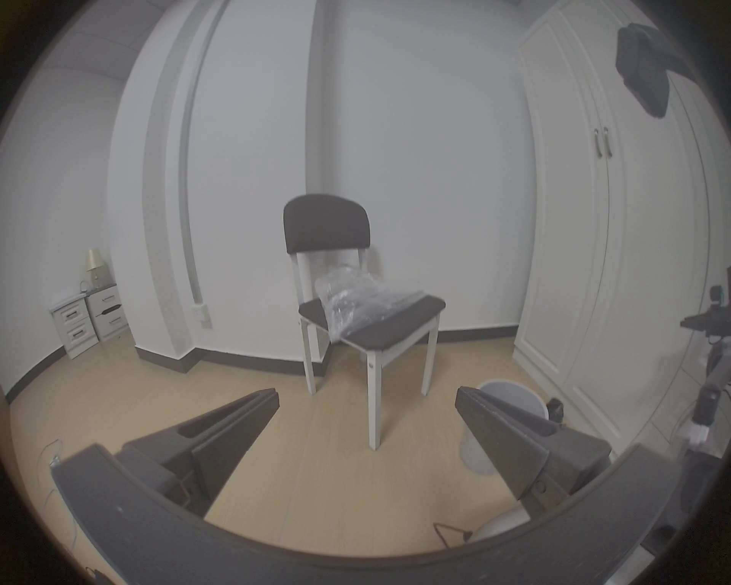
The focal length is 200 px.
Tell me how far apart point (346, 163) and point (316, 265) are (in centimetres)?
53.9

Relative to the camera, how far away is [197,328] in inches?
34.80

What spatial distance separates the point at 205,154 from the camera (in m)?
0.610

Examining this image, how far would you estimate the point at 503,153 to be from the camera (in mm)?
808

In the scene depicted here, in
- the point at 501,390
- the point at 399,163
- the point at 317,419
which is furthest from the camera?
the point at 399,163

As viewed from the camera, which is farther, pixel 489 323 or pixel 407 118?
pixel 489 323

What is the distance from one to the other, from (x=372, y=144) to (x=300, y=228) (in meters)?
0.637

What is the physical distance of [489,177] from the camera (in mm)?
864

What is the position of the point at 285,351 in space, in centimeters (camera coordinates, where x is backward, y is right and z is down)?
(-88.5, -38.1, 28.2)

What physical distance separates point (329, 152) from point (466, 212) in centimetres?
77.8

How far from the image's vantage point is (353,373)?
3.085 feet

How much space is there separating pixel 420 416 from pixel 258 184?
111.1cm

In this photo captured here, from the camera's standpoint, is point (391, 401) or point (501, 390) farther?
point (391, 401)

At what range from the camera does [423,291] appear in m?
0.634

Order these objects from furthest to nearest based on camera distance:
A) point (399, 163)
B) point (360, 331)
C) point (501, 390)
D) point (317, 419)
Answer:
point (399, 163) > point (317, 419) > point (501, 390) > point (360, 331)

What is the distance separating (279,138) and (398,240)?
715mm

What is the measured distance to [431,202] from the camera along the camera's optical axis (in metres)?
0.928

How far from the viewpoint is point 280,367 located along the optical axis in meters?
0.902

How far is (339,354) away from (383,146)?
114.2cm

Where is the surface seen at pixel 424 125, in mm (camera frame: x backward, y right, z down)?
(-796, 305, -860)

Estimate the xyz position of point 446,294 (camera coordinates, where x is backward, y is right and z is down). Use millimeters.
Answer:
(-1076, 469, 11)

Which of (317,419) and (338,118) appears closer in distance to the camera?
(317,419)

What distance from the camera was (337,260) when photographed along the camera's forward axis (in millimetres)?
1031
